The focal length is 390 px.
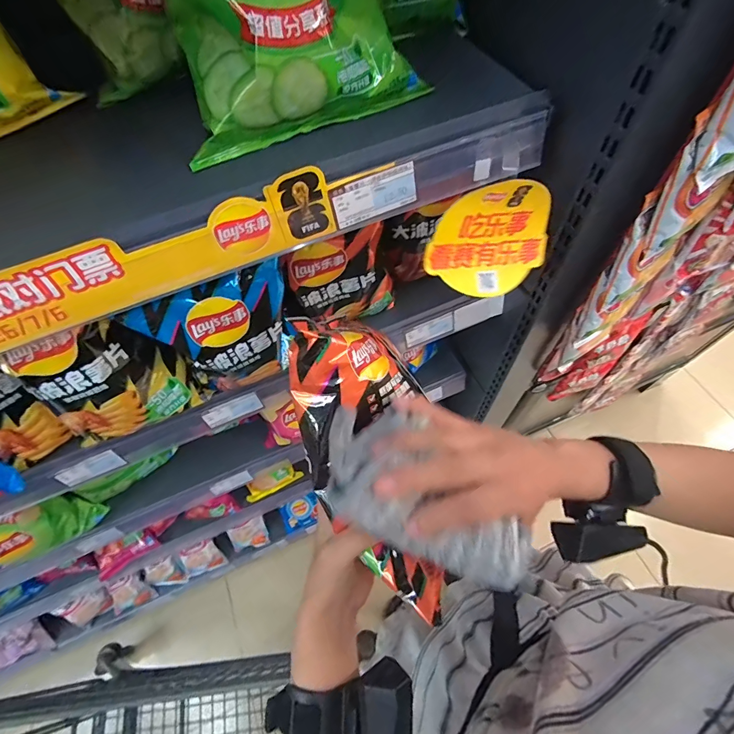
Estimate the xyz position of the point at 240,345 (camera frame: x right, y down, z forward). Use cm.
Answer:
(-13.3, -2.2, 40.5)

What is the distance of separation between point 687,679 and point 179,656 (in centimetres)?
149.6

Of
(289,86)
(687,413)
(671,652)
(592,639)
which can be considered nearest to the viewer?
(671,652)

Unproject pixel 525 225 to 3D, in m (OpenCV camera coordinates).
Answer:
(0.143, -0.128, 0.348)

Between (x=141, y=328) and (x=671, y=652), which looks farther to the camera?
(x=141, y=328)

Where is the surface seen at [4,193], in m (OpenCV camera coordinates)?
(-0.378, -0.181, 0.402)

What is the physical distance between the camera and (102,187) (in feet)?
1.49

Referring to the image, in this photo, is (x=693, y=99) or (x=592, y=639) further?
(x=693, y=99)

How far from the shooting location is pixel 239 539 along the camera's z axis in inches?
41.36

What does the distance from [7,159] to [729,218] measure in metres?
0.73

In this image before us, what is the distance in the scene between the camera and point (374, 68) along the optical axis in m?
0.32

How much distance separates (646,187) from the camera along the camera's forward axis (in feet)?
1.27

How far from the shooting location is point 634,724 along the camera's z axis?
0.18 meters

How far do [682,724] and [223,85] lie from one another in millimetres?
464

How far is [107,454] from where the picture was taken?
488mm

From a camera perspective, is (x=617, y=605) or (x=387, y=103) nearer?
(x=617, y=605)

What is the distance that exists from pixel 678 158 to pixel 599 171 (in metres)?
0.06

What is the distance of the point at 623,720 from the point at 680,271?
460 mm

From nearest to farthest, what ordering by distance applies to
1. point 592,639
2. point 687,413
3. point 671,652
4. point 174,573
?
point 671,652 → point 592,639 → point 174,573 → point 687,413

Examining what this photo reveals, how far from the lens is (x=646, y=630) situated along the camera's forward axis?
0.23m

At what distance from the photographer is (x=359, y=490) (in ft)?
0.73

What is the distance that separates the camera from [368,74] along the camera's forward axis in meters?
0.32

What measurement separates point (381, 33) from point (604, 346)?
0.59m
